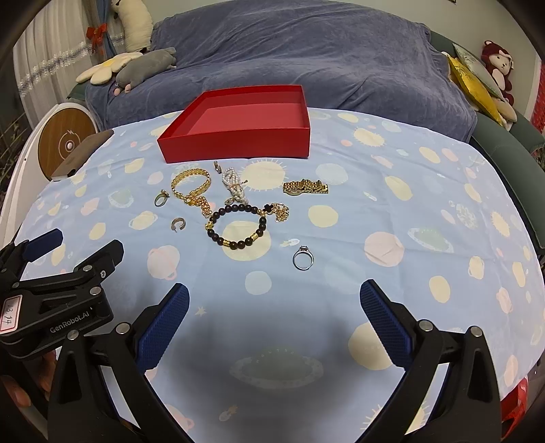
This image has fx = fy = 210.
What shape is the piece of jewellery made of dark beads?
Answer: It forms a round loop.
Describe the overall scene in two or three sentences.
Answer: A table covered with a pale blue, spotted cloth holds an open red box and a scattering of jewellery, including rings, a gold bangle and a beaded bracelet. Black gripper parts reach in from the left and bottom of the view. Behind the table is a seat draped in dark grey-blue fabric, with plush toys and cushions around it.
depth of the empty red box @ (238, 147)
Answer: ~0.291 meters
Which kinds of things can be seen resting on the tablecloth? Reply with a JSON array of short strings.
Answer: ["red box", "beaded bracelet", "gold bangle", "rings", "gold hair clip or brooch", "chain jewellery"]
